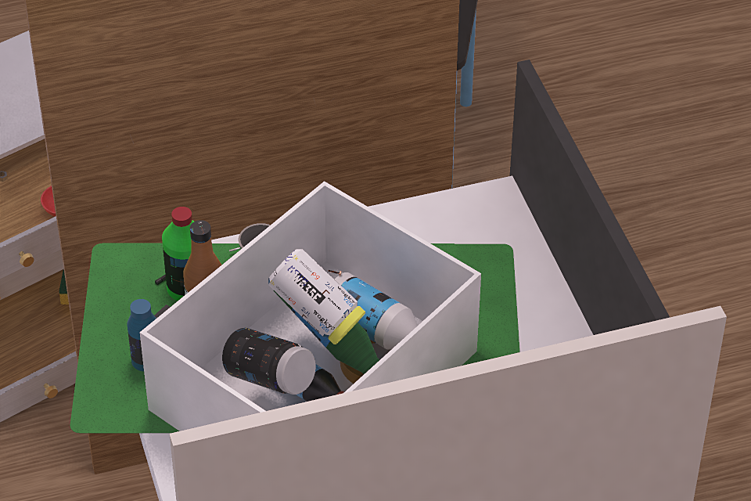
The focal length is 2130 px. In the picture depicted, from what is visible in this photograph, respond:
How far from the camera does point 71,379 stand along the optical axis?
4.354 m

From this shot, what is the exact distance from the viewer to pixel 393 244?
3185mm

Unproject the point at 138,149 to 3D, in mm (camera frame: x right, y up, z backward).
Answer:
(-406, 172, -3651)

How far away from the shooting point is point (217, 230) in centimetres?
384.5

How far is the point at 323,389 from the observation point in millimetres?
3095

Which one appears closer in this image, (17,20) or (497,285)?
(497,285)

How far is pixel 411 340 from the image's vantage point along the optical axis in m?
3.007

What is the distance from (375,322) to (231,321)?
0.726 ft

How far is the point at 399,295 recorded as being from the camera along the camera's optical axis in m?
3.252

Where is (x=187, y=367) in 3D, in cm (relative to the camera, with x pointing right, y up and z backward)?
(-26.3, -16.3, -297.2)

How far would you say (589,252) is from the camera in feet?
10.396

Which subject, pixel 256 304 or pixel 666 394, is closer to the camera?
pixel 666 394

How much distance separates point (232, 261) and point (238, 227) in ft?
2.475

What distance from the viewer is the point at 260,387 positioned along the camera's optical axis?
315.5cm

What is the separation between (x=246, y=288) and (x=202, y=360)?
0.411 ft

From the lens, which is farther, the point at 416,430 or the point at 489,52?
the point at 489,52

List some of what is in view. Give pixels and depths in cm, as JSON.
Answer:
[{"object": "jar", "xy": [268, 361], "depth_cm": 300.2}]

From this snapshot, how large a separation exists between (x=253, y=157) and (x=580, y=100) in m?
1.446
